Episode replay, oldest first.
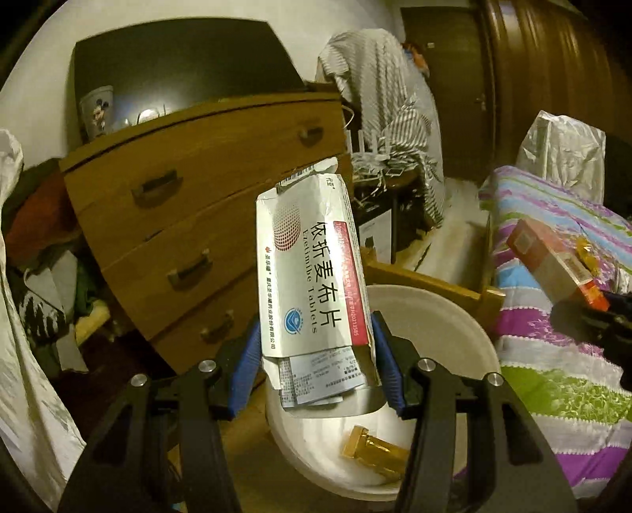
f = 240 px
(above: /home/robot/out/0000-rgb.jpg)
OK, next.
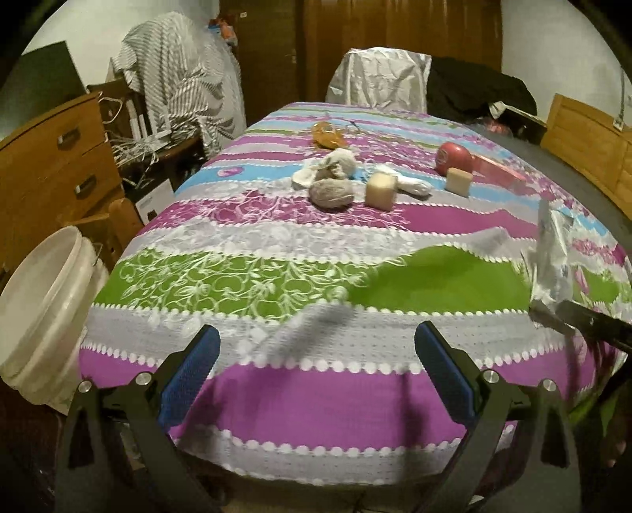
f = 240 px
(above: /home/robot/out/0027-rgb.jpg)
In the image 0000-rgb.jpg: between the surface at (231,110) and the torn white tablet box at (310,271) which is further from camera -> surface at (231,110)
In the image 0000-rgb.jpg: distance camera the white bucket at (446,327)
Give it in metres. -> 0.262
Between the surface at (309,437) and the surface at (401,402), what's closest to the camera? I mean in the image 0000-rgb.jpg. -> surface at (401,402)
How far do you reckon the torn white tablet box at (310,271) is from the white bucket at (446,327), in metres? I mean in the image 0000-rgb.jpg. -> 0.237
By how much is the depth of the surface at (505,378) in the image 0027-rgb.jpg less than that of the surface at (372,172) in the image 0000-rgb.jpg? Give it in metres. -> 0.933
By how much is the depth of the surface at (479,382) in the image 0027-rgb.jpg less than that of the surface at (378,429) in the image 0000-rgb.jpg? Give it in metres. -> 0.227
